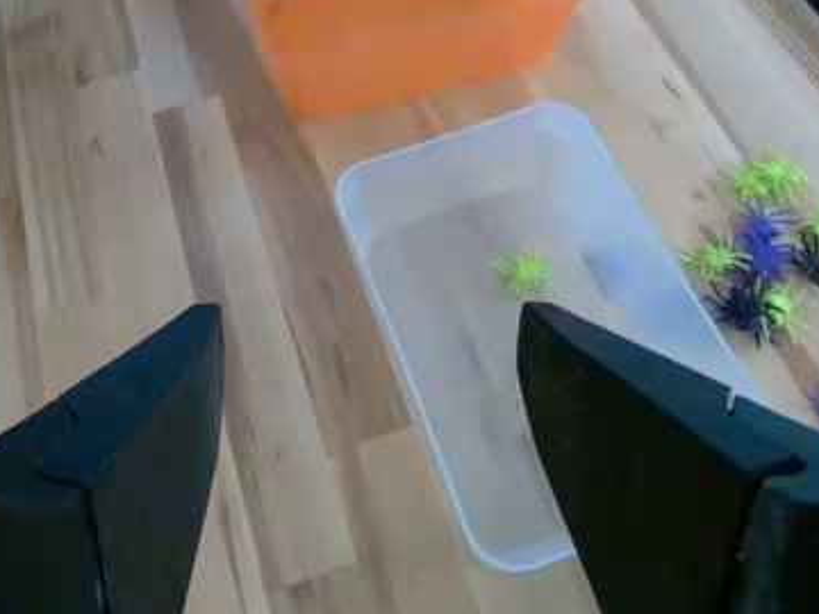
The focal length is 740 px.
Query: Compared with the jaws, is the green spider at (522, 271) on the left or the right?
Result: Right.
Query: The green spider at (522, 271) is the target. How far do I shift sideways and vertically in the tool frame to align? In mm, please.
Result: 99 millimeters right; 111 millimeters down.
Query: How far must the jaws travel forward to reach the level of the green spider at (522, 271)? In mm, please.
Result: 254 millimeters.
